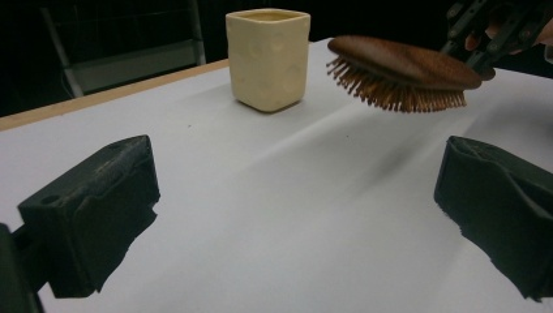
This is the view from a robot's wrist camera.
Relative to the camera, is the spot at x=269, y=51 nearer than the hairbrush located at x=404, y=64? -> No
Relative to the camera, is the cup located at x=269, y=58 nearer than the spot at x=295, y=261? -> No
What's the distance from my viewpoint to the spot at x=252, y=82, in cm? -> Approx. 35 cm
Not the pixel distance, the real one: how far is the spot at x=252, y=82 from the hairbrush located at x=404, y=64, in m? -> Approx. 0.19 m
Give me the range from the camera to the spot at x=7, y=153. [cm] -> Approx. 29 cm
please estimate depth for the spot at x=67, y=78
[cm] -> Approx. 139 cm
